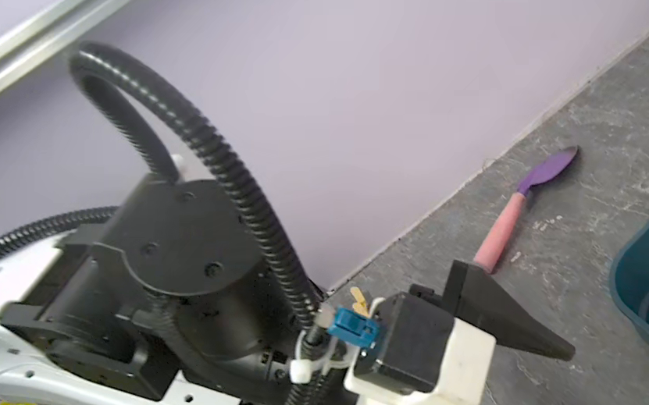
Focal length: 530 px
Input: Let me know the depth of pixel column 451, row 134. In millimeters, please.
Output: 743mm
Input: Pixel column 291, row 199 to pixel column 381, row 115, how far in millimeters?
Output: 156mm
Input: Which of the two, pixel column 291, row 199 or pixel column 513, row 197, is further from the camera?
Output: Pixel column 291, row 199
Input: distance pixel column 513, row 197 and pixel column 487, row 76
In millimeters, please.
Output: 202mm
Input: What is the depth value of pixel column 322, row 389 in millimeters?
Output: 257mm
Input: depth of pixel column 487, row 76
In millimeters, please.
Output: 724mm
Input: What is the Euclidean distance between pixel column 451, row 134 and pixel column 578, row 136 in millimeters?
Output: 180mm
